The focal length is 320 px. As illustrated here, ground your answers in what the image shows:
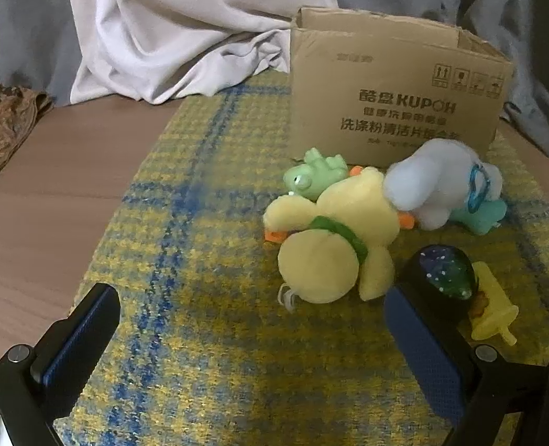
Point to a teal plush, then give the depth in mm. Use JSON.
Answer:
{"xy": [483, 213], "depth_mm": 273}

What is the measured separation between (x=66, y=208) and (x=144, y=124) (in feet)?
0.613

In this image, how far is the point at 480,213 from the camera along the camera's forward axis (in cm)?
27.3

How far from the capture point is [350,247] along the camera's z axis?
8.90 inches

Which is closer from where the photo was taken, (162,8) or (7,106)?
(162,8)

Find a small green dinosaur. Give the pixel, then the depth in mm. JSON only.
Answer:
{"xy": [313, 173], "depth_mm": 276}

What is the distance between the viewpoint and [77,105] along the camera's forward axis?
1.725 ft

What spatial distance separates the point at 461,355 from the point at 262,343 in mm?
171

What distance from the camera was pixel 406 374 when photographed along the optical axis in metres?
0.200

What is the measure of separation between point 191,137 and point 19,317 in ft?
1.008

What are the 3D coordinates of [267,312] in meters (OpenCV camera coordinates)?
(-0.004, 0.068, 0.239)

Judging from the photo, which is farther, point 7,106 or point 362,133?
point 7,106

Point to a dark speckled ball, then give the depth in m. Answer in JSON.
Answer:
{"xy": [444, 278], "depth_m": 0.192}

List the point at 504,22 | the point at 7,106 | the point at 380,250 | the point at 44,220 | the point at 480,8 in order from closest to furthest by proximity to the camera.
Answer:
the point at 380,250 < the point at 44,220 < the point at 480,8 < the point at 504,22 < the point at 7,106

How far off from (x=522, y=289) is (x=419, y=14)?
17.68 inches

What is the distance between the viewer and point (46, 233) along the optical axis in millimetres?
299

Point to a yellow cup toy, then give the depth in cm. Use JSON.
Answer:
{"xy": [491, 307], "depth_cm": 19.4}

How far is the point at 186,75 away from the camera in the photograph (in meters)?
0.483

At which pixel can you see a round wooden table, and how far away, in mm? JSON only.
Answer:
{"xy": [45, 179], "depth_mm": 368}

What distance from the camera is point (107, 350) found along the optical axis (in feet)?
0.692

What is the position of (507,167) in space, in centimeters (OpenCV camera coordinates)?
(32.3, -6.6, 35.5)

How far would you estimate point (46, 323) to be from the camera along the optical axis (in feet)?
0.741

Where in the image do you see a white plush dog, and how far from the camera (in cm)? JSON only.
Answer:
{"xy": [434, 179], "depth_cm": 22.4}
